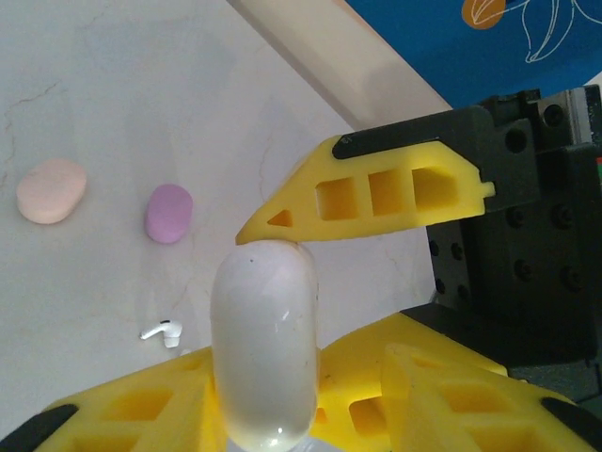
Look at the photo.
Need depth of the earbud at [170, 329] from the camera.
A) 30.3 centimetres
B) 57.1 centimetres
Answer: A
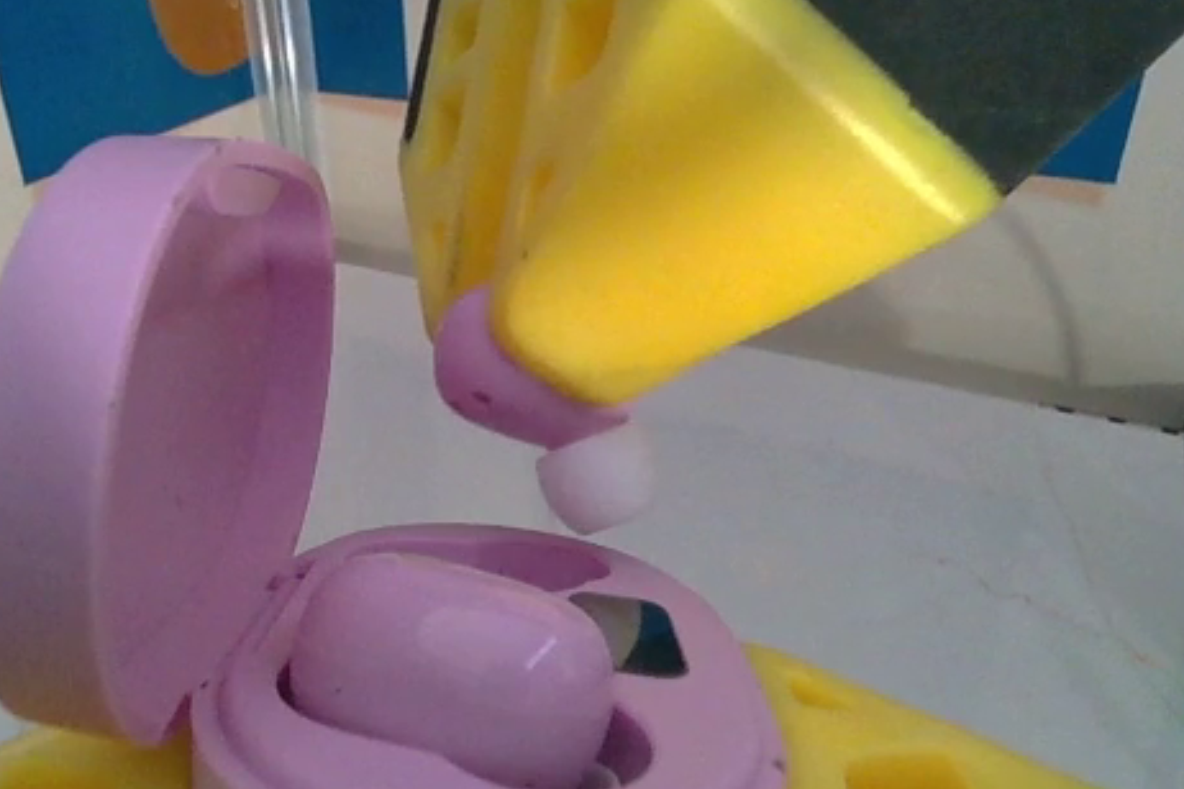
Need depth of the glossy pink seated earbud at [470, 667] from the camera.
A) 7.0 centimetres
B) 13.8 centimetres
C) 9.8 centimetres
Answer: A
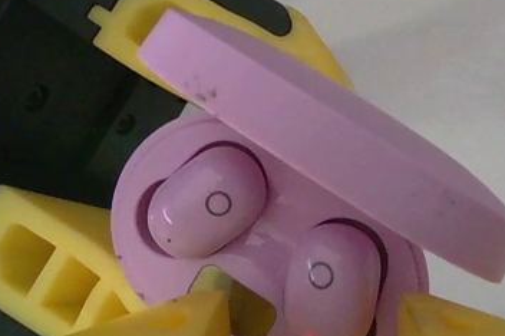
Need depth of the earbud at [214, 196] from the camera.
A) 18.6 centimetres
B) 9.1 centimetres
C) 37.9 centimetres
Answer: B
